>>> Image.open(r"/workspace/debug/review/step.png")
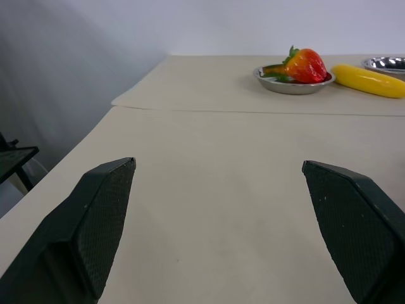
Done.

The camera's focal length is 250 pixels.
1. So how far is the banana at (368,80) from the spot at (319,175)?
approx 43.7 cm
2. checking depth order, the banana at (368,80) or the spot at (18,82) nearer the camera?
The banana at (368,80) is the nearer one.
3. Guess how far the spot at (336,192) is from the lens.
Close to 8.0 cm.
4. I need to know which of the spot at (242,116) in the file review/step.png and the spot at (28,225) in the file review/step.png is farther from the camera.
The spot at (242,116) in the file review/step.png is farther.
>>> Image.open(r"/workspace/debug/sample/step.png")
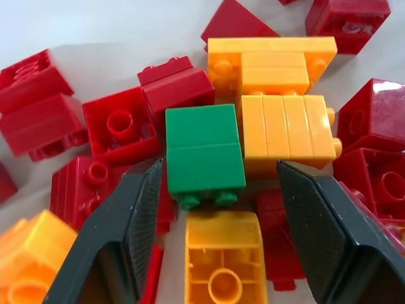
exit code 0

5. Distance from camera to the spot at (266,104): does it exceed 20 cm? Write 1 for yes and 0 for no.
0
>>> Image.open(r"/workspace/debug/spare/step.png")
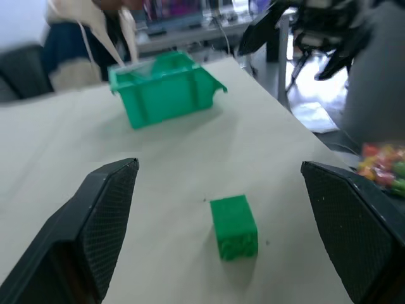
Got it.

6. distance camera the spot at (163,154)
The spot at (163,154) sits about 37.3 cm away.
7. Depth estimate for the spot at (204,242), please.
Close to 22.7 cm.
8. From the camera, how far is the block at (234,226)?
The camera is 19.5 cm from the block at (234,226).
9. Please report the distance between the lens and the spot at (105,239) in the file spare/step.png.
The spot at (105,239) in the file spare/step.png sits about 6.8 cm away.
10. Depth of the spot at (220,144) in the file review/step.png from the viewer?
29.2 cm from the camera.
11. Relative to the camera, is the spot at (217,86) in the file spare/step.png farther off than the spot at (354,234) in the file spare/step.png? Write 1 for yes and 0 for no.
1
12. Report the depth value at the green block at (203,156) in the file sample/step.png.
I'd say 10.0 cm.
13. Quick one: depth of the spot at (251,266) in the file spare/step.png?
Its depth is about 20.0 cm.
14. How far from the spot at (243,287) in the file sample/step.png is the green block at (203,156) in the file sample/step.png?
About 5.1 cm apart.
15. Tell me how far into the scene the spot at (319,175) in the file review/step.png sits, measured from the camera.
Maybe 9.2 cm.
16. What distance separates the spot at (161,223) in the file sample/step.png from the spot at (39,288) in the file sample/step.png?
roughly 5.0 cm
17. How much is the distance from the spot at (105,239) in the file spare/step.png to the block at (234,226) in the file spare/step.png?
Estimated: 14.2 cm.
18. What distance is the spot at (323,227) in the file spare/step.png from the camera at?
About 8.6 cm from the camera.
